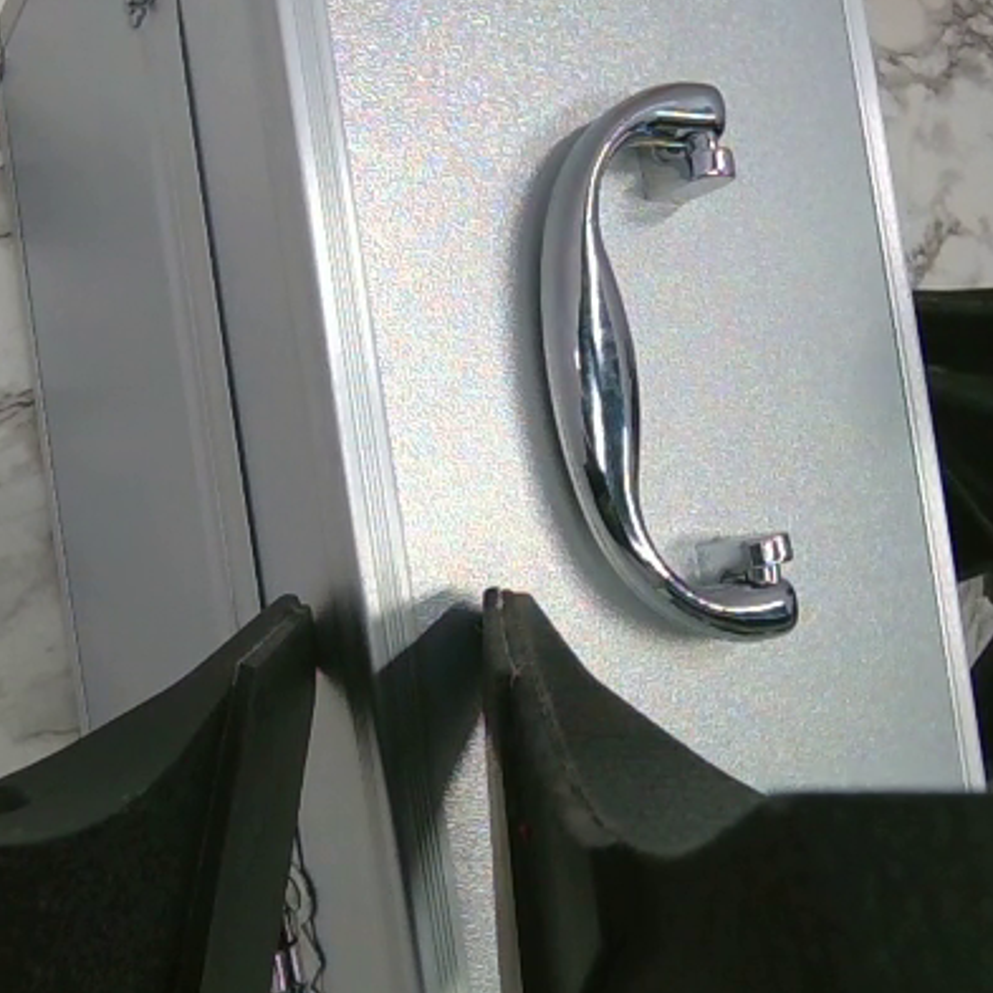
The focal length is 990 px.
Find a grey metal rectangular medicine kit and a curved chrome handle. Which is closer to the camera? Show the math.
Grey metal rectangular medicine kit: at (299, 99), depth ≈ 13.9 cm
Curved chrome handle: at (739, 595), depth ≈ 17.0 cm
Comparison: 13.9 < 17.0
Closer: grey metal rectangular medicine kit
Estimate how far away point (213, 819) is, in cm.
7.9
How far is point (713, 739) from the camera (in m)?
0.18
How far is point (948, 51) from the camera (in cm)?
58.5
